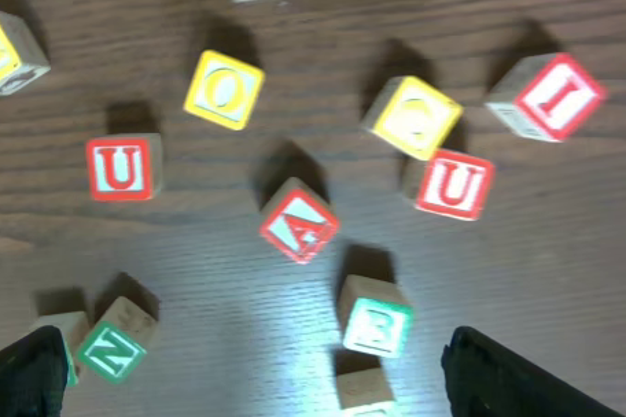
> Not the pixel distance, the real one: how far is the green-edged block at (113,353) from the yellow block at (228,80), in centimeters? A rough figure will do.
16
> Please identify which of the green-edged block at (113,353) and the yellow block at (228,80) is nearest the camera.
yellow block
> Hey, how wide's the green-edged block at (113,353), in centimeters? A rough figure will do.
3
